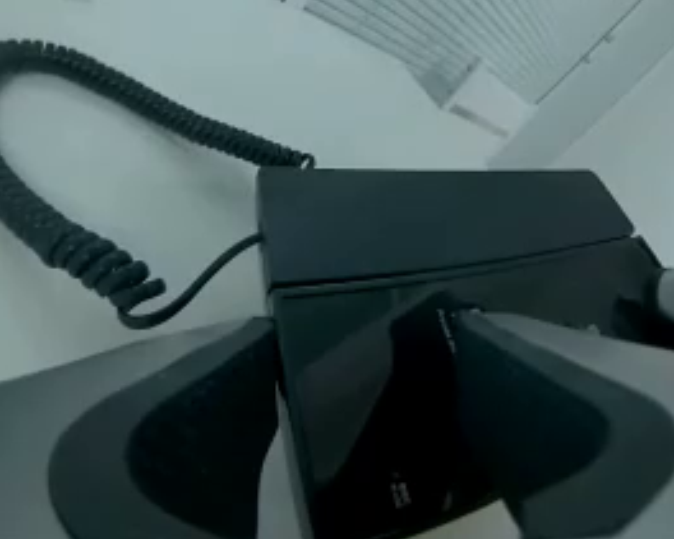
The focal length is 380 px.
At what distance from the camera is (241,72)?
28.1 cm

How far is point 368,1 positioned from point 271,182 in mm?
557

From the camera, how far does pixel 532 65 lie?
3.086 feet

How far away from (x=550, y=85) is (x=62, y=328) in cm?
145.1

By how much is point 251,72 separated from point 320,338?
0.266 meters

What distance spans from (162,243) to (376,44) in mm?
607

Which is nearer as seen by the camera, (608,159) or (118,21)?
(118,21)

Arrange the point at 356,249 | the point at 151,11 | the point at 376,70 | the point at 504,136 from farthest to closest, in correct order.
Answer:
1. the point at 504,136
2. the point at 376,70
3. the point at 151,11
4. the point at 356,249

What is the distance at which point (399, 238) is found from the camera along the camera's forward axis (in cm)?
11.9

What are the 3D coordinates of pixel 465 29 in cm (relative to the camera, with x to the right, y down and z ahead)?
(27.6, -49.0, 67.0)

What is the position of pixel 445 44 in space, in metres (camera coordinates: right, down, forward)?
(0.232, -0.461, 0.691)

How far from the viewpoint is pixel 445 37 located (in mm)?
666

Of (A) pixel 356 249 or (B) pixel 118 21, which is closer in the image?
(A) pixel 356 249

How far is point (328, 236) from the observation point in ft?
0.378

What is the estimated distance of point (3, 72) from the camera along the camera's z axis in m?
0.135

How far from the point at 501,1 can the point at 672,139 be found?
1883 mm

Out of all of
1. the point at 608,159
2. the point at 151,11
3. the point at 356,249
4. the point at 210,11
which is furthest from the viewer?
the point at 608,159

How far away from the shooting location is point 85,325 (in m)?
0.137

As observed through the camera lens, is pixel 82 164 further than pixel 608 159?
No

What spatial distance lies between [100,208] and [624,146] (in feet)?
8.262

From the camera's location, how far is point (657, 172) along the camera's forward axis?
1780mm

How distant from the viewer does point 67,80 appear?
163 millimetres

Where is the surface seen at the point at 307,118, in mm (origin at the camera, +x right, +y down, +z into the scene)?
(-27, -129, 316)
